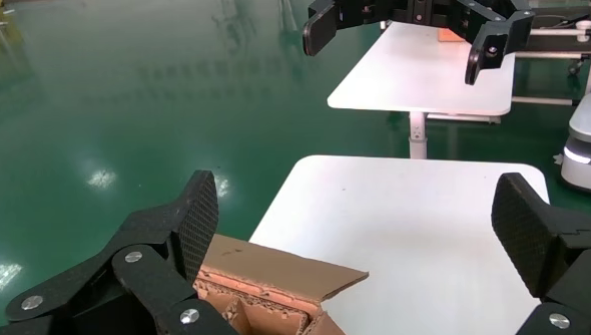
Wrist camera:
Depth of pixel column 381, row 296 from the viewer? 72.3 centimeters.
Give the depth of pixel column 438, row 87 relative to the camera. 139.0 centimeters.
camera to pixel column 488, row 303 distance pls 67.4 centimeters.
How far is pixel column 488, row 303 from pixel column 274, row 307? 42.7 centimeters.
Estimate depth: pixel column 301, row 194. 98.6 centimeters.
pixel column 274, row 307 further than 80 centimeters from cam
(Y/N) N.
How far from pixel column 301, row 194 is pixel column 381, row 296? 33.2 centimeters.
